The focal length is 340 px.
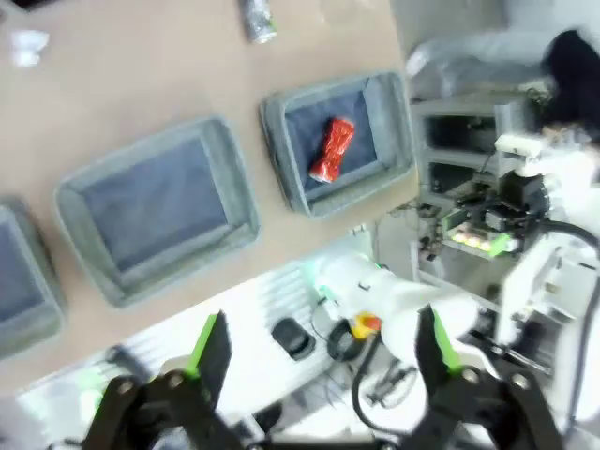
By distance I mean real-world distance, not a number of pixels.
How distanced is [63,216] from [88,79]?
21.4cm

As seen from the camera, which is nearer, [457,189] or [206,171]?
[206,171]

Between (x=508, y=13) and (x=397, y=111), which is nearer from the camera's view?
(x=397, y=111)

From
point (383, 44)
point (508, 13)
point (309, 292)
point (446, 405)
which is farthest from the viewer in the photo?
point (508, 13)

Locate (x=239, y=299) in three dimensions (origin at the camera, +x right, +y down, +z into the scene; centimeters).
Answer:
(-15.6, 16.9, 81.3)

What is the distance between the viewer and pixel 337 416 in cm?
100.2

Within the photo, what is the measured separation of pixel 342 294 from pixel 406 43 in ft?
5.738

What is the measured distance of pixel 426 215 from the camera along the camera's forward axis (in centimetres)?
223.3

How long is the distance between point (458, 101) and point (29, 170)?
5.991 feet

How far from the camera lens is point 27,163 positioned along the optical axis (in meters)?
0.391

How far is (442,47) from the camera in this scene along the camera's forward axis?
170.1 cm

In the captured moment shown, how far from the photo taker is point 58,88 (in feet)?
1.276

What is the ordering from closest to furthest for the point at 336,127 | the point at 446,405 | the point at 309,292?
1. the point at 446,405
2. the point at 336,127
3. the point at 309,292

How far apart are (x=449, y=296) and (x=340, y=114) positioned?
0.440 meters

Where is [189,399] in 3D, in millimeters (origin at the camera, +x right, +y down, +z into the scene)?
(-34, 50, 88)

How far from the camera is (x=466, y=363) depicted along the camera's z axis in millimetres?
97

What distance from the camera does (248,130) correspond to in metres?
0.575

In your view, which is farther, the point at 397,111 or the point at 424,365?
the point at 397,111

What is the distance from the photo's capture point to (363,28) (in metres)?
0.635

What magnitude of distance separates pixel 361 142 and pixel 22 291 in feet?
2.346

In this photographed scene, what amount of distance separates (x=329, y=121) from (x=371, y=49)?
20.7 cm

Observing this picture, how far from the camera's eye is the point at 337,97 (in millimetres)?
640

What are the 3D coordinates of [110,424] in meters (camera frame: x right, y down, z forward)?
(-0.056, 0.056, 0.076)
